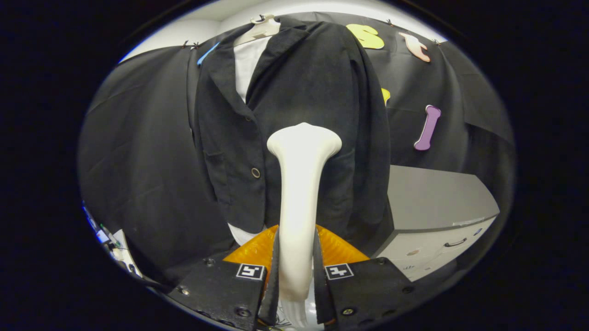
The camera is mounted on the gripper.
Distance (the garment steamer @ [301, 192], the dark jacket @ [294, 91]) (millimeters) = 193
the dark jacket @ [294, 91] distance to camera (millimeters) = 218
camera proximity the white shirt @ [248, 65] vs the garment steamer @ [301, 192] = garment steamer
